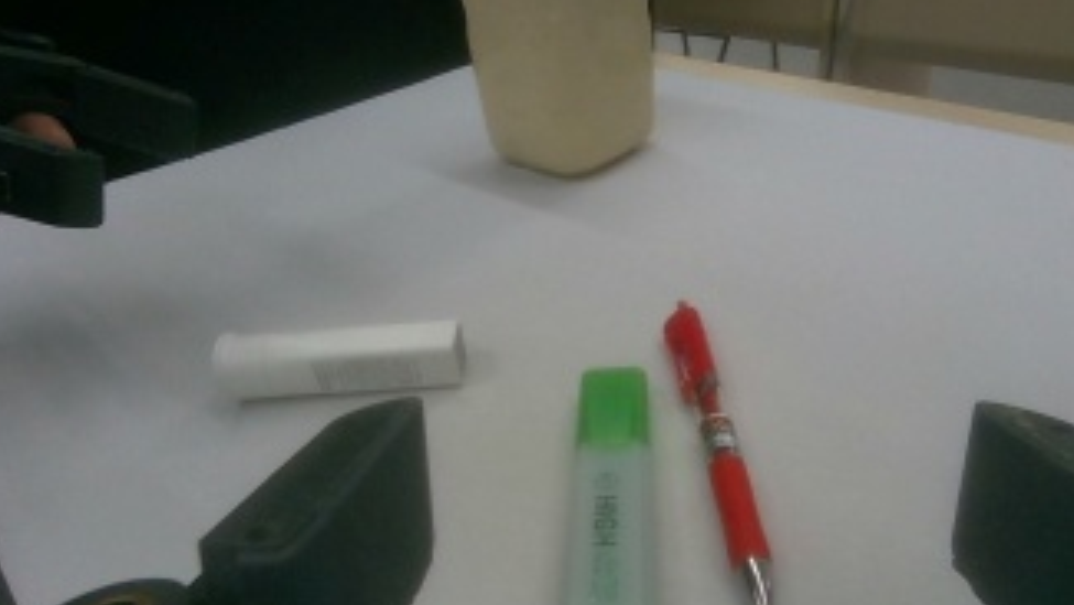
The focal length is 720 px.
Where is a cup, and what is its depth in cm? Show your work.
Pixel: (563, 74)
Edges: (480, 85), (652, 85)
Span in the image = 652 - 480 = 172 px
Real span ≈ 9.9 cm
Depth = focal length · real span / span in the image = 720 · 9.9 / 172 = 41.4 cm
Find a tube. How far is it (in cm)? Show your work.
Pixel: (335, 358)
Edges: (213, 370), (463, 353)
Span in the image = √((463 - 213)² + (370 - 353)²) = 251 px
Real span ≈ 9.2 cm
Depth = focal length · real span / span in the image = 720 · 9.2 / 251 = 26.4 cm
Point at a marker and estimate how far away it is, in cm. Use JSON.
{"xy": [609, 533], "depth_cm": 19.6}
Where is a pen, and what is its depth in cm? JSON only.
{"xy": [718, 447], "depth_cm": 22.5}
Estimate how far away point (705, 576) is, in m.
0.200
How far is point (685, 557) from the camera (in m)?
0.206
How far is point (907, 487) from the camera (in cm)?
22.1
